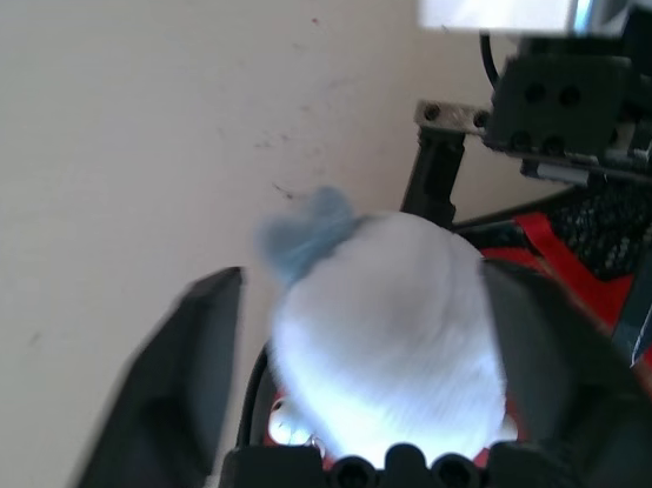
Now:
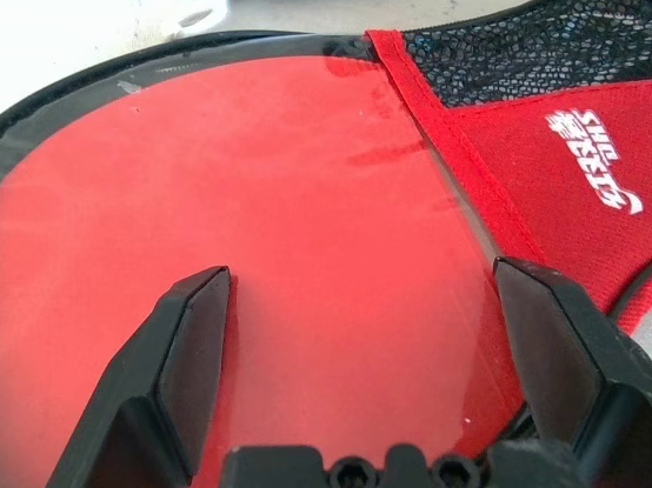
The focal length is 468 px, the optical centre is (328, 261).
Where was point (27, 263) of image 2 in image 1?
out of view
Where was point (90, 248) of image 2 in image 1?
hidden
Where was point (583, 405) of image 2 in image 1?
on the gripper
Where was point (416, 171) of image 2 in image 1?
hidden
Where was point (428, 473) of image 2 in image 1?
on the gripper
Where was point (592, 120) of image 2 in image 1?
out of view
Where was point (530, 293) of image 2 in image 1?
on the gripper
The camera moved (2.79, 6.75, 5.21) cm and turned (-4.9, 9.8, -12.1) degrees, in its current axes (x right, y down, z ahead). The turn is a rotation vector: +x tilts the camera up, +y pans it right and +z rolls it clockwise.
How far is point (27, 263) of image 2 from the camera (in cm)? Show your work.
Same point in image 1: out of view, so can't triangulate
Estimated depth ≈ 12.9 cm
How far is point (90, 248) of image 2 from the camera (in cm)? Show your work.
Same point in image 1: hidden, so can't triangulate
Estimated depth ≈ 13.2 cm
